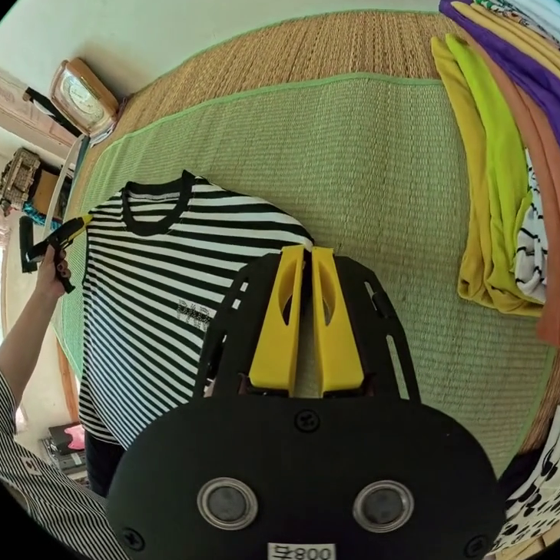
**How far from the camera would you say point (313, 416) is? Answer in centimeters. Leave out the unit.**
5.0

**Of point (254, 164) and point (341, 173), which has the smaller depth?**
point (341, 173)

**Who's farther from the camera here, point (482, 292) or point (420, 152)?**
point (420, 152)

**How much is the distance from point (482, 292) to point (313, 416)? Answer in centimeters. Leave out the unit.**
17.0

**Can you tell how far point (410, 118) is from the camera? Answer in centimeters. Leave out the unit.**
16.0

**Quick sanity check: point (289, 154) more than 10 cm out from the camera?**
yes

